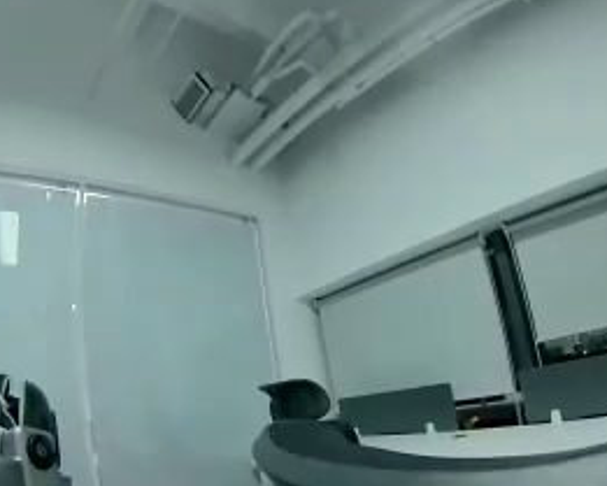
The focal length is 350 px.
The distance from the camera to pixel (270,191) is two hundred seventy-five centimetres.
The z-distance from the camera to pixel (131,340) is one hundred seventy centimetres.
The z-distance from the camera to pixel (47,96) is one hundred ninety-five centimetres.
Of pixel (15,368) and pixel (573,375), the more remote from the camera is pixel (15,368).
